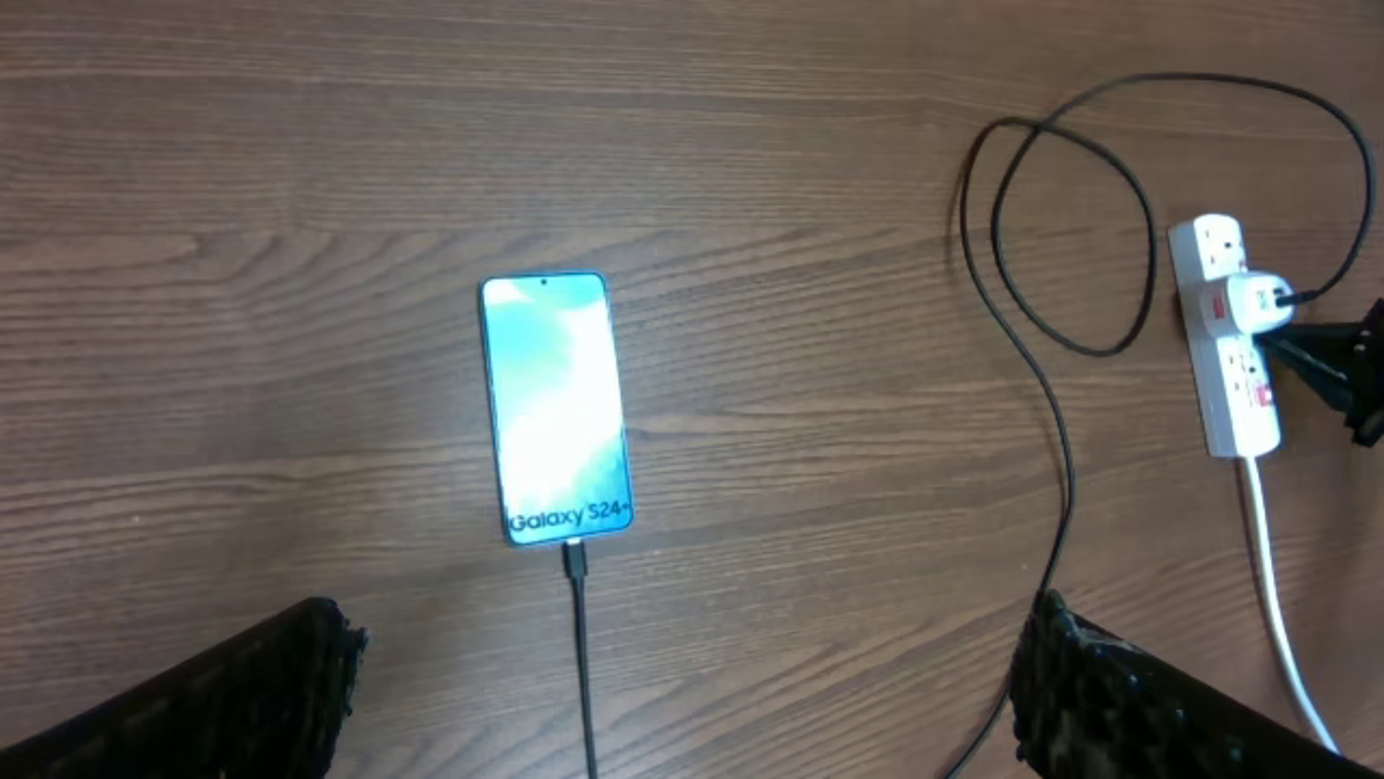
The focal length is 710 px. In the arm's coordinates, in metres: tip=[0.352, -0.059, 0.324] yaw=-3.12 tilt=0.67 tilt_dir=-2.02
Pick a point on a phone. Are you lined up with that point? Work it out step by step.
Phone: pixel (546, 310)
Going straight down, the gripper lands at: (498, 518)
Error right in the image ≈ 0.022 m
Error up in the image ≈ 0.121 m
Image right, in the arm's axes = (cos(yaw), sin(yaw)) = (cos(-3.12), sin(-3.12)) = (-1.000, -0.022)
Image up, in the arm's axes = (-sin(yaw), cos(yaw)) = (0.022, -1.000)
Move = error right * image right + error up * image up = 0.022 * (-1.000, -0.022) + 0.121 * (0.022, -1.000) = (-0.019, -0.121) m
Target = tip + move = (0.352, -0.059) + (-0.019, -0.121) = (0.333, -0.180) m
Distance to move = sqrt((-0.019)^2 + (-0.121)^2) = 0.122 m
Lined up (within 0.02 m)? 0.122 >= 0.02, so no
